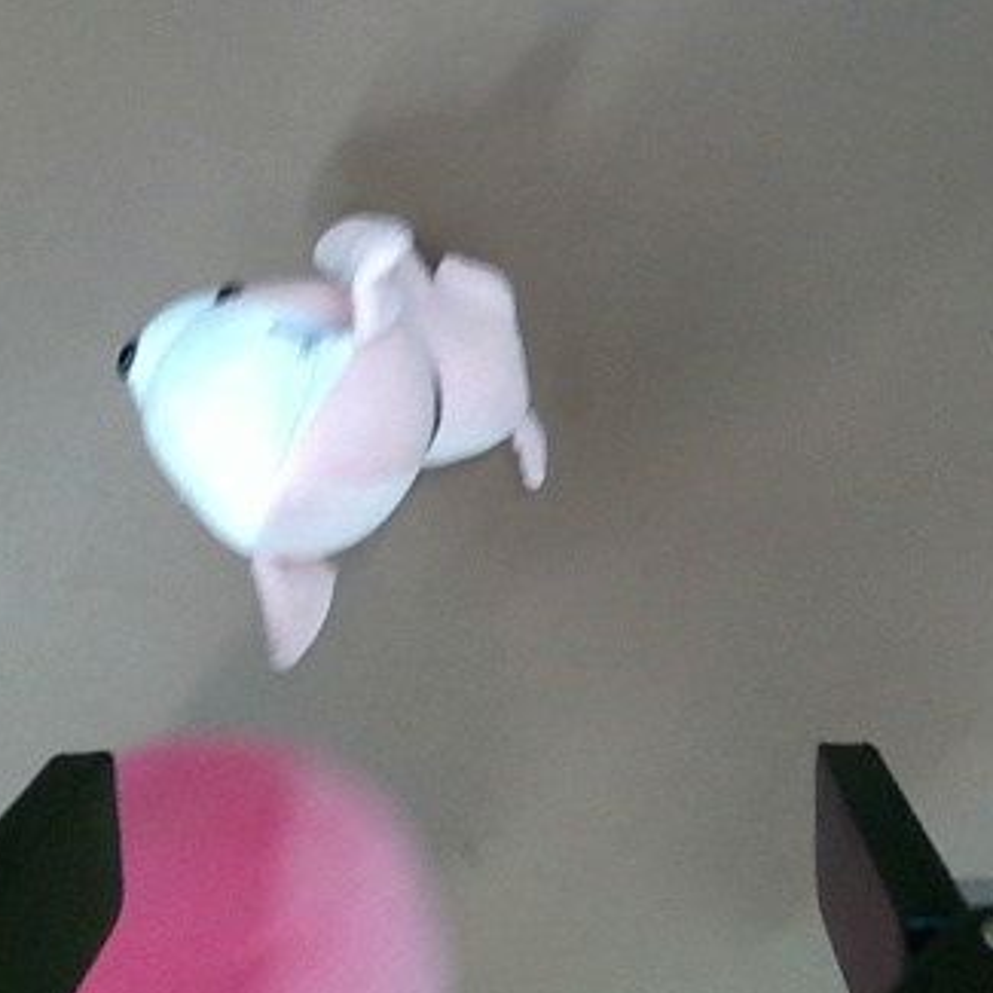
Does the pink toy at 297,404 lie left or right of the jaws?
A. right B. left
B
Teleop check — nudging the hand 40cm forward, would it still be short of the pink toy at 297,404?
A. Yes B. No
B
